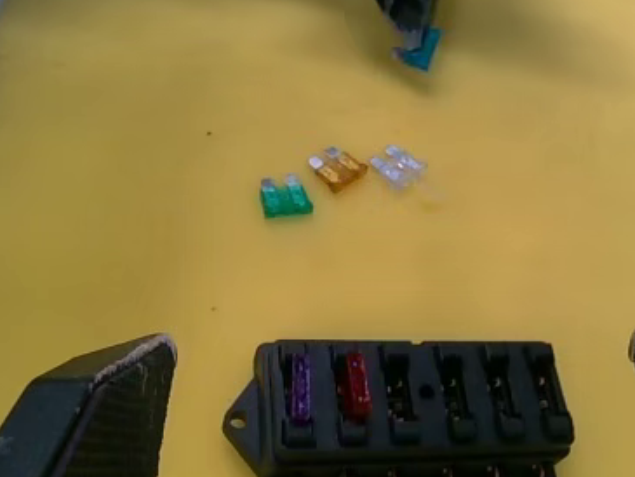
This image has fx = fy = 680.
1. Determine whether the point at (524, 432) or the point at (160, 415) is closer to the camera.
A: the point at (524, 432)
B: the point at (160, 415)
B
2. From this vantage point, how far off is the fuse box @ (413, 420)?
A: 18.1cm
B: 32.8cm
A
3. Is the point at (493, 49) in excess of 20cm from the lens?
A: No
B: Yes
B
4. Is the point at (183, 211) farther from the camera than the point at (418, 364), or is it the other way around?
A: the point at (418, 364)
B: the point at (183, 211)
B
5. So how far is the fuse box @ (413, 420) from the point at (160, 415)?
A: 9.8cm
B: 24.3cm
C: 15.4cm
A
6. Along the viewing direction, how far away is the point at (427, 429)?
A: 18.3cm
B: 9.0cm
A
